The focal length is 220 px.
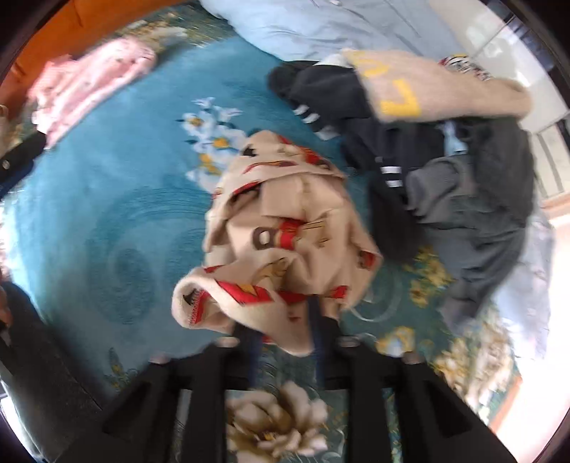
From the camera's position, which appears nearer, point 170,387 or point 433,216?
point 170,387

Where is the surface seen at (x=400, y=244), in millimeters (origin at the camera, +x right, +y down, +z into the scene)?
(153, 1, 257)

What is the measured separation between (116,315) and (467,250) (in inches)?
19.37

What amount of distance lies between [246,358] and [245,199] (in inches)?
5.32

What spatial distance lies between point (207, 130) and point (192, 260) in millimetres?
193

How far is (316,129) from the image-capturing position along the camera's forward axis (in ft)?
0.904

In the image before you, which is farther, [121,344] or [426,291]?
[426,291]

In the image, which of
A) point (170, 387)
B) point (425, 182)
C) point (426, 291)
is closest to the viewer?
point (170, 387)

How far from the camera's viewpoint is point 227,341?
0.079 m

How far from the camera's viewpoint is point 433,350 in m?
0.266

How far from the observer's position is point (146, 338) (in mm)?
210

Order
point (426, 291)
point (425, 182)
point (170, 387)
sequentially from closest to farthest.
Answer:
point (170, 387)
point (425, 182)
point (426, 291)

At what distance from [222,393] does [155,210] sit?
257 millimetres

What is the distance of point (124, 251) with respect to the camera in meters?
0.226

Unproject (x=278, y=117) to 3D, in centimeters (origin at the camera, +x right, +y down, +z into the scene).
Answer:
(-0.9, -19.8, 30.2)

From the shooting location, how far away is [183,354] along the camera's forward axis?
0.214m

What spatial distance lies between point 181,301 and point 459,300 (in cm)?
38.4

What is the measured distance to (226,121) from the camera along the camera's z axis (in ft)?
0.946

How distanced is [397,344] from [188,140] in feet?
1.394

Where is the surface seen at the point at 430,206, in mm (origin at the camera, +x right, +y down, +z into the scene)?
(177, -45, 218)

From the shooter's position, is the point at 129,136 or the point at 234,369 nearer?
the point at 234,369

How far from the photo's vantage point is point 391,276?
0.906ft

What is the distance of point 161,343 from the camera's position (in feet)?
0.695
